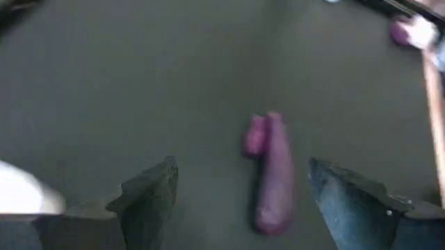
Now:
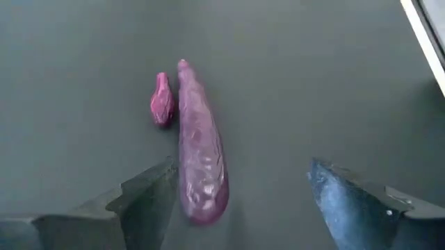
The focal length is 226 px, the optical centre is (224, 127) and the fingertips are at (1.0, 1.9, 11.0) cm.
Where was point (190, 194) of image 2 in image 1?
[264, 212]
